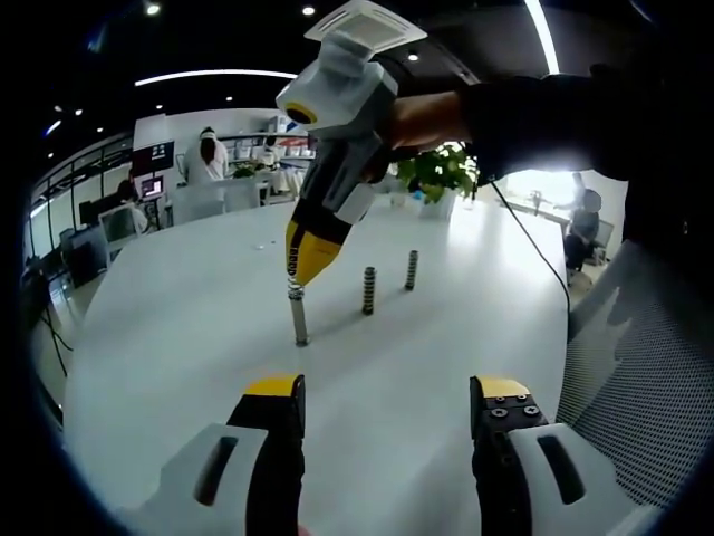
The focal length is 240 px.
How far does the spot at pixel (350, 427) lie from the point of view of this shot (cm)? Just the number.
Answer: 14.9
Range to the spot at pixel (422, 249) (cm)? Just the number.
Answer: 53.8
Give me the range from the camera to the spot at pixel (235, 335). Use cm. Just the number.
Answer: 22.3
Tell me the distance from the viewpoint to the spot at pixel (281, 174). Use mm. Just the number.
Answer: 2188
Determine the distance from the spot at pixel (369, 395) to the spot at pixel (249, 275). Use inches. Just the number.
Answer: 11.7
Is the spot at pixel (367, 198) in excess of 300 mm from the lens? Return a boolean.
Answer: false
